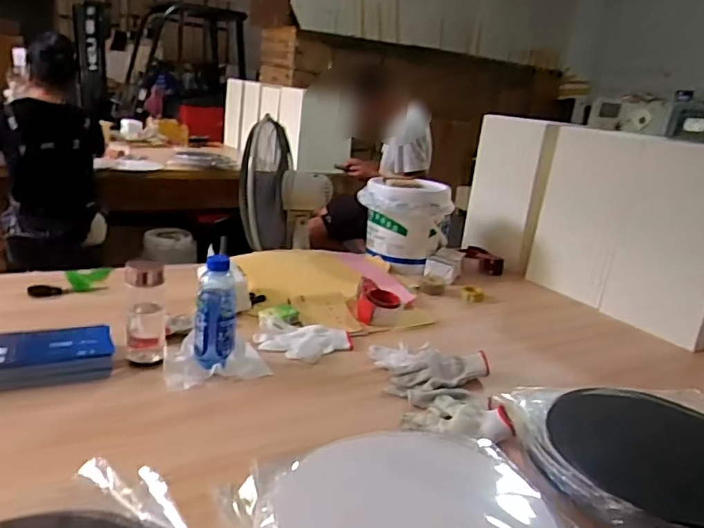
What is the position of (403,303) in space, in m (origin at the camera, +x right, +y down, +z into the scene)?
(0.128, 0.099, 1.373)

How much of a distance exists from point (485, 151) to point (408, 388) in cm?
117.7

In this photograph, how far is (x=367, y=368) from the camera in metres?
1.041

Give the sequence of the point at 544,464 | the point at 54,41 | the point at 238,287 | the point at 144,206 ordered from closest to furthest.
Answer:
the point at 544,464
the point at 238,287
the point at 54,41
the point at 144,206

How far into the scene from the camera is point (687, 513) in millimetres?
867

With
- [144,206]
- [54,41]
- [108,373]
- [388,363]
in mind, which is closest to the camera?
[108,373]

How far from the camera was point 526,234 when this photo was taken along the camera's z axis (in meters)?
1.791

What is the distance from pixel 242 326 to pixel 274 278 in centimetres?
23.3

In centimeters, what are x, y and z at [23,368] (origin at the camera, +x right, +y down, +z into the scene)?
(-51.8, 16.4, 86.9)

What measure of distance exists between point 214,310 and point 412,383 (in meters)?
0.379

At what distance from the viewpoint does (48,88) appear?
6.845 ft

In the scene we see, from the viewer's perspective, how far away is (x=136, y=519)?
528 mm

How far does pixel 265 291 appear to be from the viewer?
1321 millimetres

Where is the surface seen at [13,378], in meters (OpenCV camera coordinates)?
(-0.528, 0.178, 0.861)

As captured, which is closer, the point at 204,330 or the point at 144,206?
the point at 204,330

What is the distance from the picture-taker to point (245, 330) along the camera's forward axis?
1161 millimetres

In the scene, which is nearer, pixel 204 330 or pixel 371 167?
pixel 204 330

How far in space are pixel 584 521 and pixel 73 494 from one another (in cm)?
61.8

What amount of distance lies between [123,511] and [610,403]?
2.574 feet

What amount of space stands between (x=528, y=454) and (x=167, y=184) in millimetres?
2151

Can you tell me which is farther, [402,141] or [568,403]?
[402,141]

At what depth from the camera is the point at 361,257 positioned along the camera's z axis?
1727 millimetres

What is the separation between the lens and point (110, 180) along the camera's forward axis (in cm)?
245.3
